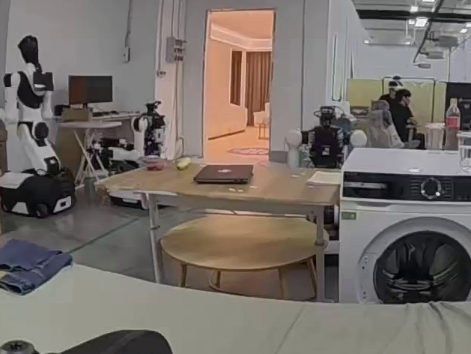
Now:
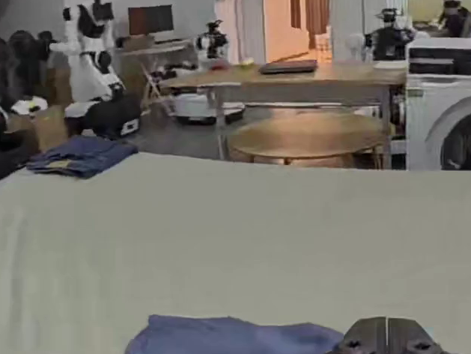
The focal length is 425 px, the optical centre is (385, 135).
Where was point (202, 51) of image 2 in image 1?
[139, 133]
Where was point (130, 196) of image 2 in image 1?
[66, 324]
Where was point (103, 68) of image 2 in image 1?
[40, 140]
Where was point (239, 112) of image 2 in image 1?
[173, 205]
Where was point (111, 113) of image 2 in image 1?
[45, 188]
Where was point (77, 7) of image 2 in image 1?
[18, 74]
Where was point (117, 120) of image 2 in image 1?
[51, 196]
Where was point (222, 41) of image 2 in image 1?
[160, 123]
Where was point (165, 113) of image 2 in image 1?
[98, 191]
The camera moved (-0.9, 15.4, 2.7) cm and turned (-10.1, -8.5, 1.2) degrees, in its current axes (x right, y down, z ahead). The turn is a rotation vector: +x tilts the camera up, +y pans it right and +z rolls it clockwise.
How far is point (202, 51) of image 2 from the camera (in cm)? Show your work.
Match in image 1: (139, 133)
Lens distortion: too large to triangulate
Estimated depth ≈ 366.4 cm
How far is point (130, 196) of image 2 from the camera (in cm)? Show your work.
Match in image 1: (66, 324)
Lens distortion: too large to triangulate
Estimated depth ≈ 84.5 cm
